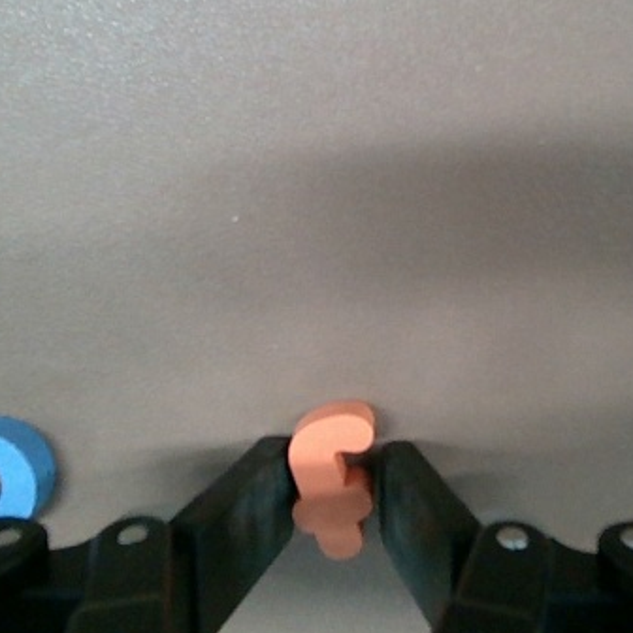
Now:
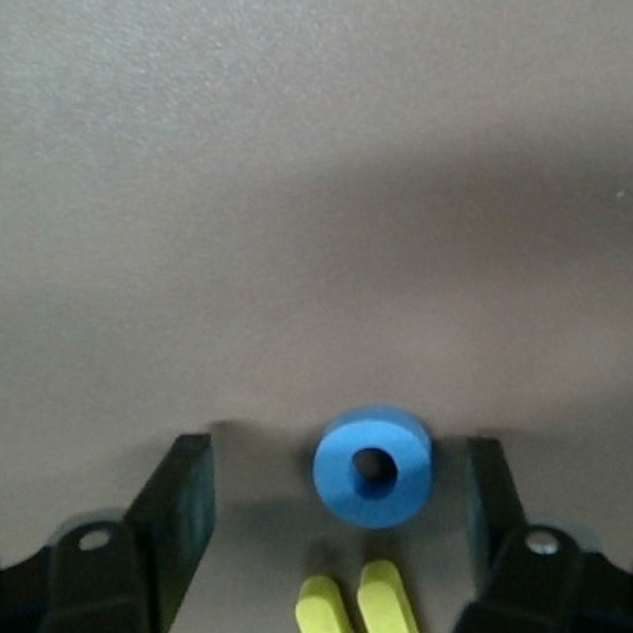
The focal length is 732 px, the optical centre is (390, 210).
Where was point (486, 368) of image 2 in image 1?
[105, 384]
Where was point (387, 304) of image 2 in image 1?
[5, 313]
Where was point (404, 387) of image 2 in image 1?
[23, 398]
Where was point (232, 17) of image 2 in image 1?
out of view
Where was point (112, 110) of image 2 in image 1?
out of view
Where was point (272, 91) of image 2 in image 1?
out of view
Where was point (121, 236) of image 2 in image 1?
out of view
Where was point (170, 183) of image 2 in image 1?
out of view
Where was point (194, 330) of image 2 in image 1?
out of view
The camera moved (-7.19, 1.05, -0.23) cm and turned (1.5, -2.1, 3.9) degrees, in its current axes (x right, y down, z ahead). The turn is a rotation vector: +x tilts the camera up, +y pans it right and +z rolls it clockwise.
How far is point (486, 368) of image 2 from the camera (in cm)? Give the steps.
Same point in image 1: (105, 384)
Lens distortion: small
Without the rotation = (105, 384) rotated by (-1.5, 2.1, -3.9) degrees = (147, 420)
Parallax in x = 147 - 486 = -339 px
Pixels from centre = 147 - 390 = -243 px
Depth = (focal length × move right - pixels from centre × move ahead) / parallax = (732 × (-7.19) - (-243) × (-0.23)) / (-339) = (-5263.08 - 55.89) / (-339) = -5318.97 / (-339) = 15.7 cm
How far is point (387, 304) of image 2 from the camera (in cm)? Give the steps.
Same point in image 1: (5, 313)
Lens distortion: small
Without the rotation = (5, 313) rotated by (-1.5, 2.1, -3.9) degrees = (45, 355)
Parallax in x = 45 - 387 = -342 px
Pixels from centre = 45 - 390 = -345 px
Depth = (focal length × move right - pixels from centre × move ahead) / parallax = (732 × (-7.19) - (-345) × (-0.23)) / (-342) = (-5263.08 - 79.35) / (-342) = -5342.43 / (-342) = 15.6 cm
